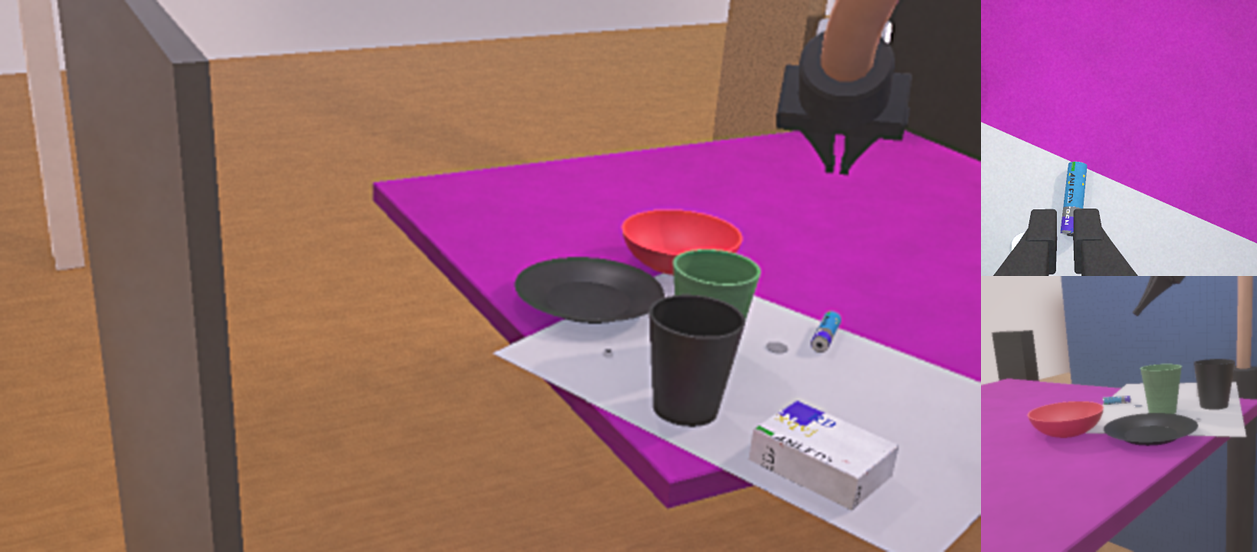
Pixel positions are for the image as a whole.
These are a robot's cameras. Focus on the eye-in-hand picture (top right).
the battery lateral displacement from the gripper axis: Right: 0.006 metres.
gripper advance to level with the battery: 0.172 metres.
